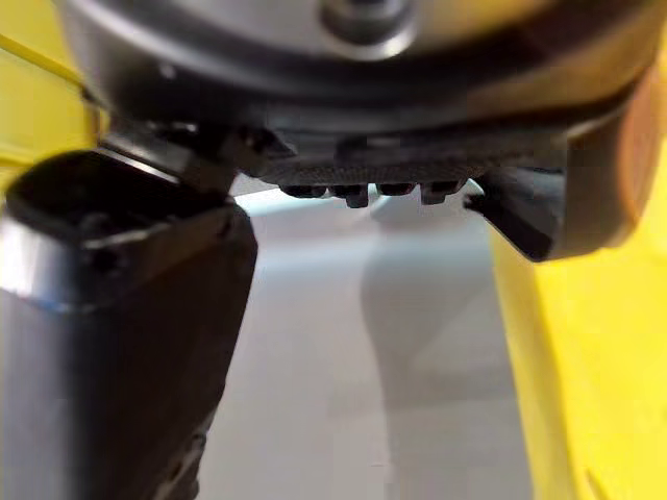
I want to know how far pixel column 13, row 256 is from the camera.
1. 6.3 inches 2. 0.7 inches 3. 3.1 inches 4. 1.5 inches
4. 1.5 inches
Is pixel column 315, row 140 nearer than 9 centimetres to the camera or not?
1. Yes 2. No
1. Yes
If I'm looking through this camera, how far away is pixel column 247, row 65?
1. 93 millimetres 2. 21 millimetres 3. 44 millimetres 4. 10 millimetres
3. 44 millimetres
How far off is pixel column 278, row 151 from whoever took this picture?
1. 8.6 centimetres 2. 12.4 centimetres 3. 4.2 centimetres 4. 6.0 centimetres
4. 6.0 centimetres
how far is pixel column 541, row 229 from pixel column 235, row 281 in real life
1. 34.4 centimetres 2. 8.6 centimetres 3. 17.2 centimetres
2. 8.6 centimetres
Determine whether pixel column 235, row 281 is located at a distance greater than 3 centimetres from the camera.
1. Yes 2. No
1. Yes
